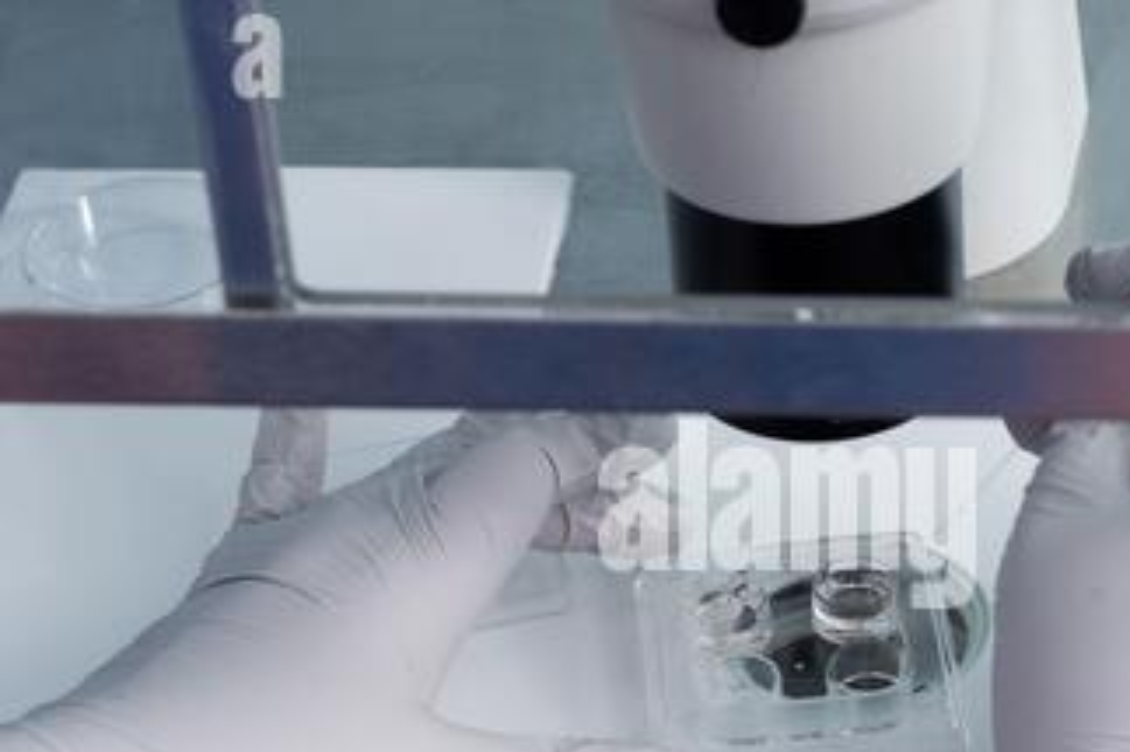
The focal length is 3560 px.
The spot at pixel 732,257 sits 84.5 cm from the camera.
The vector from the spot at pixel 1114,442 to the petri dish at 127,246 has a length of 33.7 cm.
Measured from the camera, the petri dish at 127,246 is 107.5 cm away.
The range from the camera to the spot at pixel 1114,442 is 90.2 cm.
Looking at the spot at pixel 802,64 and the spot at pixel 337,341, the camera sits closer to the spot at pixel 337,341.
